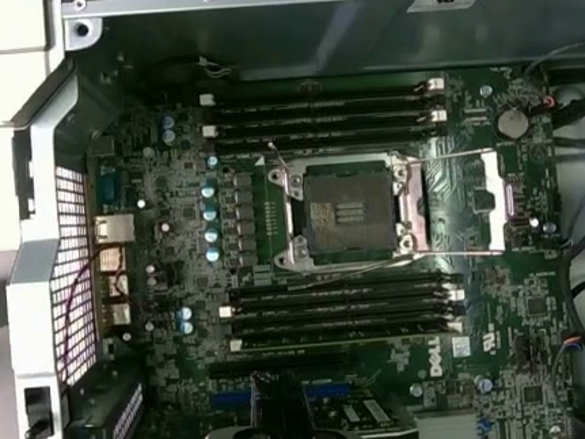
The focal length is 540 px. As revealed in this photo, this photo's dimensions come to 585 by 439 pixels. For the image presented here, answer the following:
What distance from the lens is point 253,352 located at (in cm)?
35.2

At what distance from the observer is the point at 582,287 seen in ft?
1.256

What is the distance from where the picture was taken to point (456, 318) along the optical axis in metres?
0.357

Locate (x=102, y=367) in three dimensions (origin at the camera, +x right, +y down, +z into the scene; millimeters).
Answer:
(-112, 87, 307)

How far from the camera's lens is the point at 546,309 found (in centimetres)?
37.4

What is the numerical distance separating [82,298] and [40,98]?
119 millimetres

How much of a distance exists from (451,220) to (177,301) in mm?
189

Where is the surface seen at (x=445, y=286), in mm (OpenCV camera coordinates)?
(100, 44, 363)

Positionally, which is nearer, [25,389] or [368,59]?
[25,389]

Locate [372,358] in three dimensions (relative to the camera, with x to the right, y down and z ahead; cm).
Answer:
(5.2, 9.1, 36.2)

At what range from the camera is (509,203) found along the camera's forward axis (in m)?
0.308

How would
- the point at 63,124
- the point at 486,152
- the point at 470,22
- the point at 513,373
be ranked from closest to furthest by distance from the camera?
the point at 63,124, the point at 470,22, the point at 486,152, the point at 513,373

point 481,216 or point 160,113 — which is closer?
point 160,113

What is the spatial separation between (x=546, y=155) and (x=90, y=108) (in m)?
0.297

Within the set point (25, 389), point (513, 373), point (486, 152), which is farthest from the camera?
point (513, 373)

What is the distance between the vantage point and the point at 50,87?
20.6 cm

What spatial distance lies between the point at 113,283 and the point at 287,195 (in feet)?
0.406

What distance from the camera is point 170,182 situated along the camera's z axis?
1.140 feet

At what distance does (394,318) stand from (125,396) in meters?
0.176

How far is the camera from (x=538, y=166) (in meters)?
0.376

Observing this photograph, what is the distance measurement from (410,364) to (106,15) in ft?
0.928

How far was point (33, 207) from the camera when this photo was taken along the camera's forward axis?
0.210m
